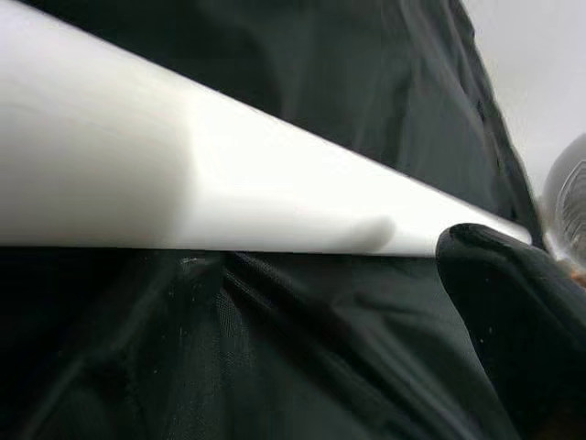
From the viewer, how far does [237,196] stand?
8.0 centimetres

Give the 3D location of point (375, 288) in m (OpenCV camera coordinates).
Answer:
(0.029, 0.024, 0.136)

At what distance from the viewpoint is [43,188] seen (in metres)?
0.058

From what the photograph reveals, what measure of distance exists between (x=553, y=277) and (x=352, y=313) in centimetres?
6.9

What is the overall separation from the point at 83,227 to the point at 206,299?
3.2cm

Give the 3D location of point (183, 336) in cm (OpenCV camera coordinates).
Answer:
(-2.4, 2.4, 7.7)

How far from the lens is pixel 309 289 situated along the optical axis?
11.7 cm

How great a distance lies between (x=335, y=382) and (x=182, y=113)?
3.52 inches

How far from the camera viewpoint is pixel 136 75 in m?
0.065

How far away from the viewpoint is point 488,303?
2.94 inches

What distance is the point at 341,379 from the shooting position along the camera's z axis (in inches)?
4.55

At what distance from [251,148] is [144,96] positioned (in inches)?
0.93

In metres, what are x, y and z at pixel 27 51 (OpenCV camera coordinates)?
(-0.041, -0.026, 0.056)

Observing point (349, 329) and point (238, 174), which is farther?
point (349, 329)

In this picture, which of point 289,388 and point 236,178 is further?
point 289,388

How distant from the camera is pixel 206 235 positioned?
8.0 cm

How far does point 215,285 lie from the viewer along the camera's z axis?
0.089 metres

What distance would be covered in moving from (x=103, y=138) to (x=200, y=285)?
36mm

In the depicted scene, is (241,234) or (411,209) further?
(411,209)

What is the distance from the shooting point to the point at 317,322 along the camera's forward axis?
11.5 cm
